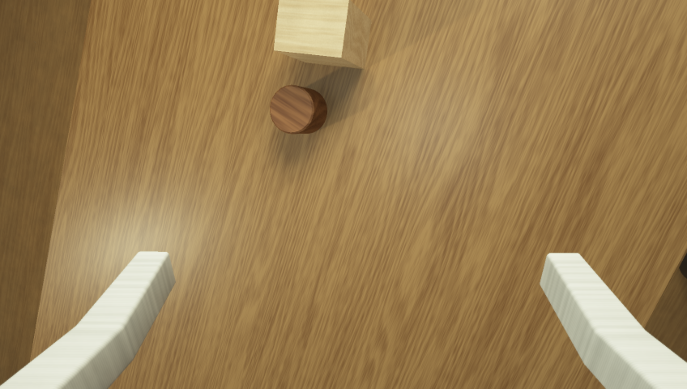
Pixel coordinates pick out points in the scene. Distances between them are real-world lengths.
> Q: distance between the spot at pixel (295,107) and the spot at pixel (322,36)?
5.9 cm
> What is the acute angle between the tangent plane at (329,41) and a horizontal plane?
0 degrees
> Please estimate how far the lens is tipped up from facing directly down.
20 degrees
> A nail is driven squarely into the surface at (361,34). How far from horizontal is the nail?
0 degrees
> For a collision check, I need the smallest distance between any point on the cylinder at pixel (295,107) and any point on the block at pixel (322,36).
2.0 cm
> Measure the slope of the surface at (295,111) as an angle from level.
0 degrees
